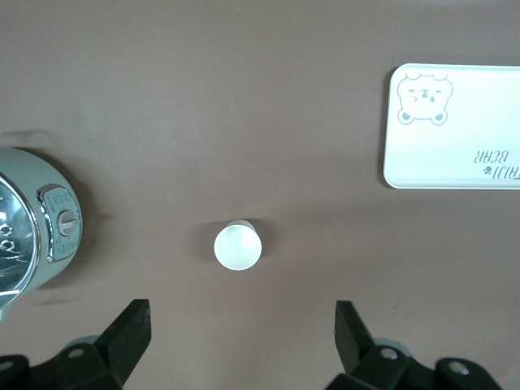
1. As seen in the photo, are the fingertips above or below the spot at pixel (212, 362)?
above
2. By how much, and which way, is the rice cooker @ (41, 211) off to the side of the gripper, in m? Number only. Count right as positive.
-0.311
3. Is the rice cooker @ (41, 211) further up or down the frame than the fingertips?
up
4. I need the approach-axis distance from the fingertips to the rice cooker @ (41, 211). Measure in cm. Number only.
28.9
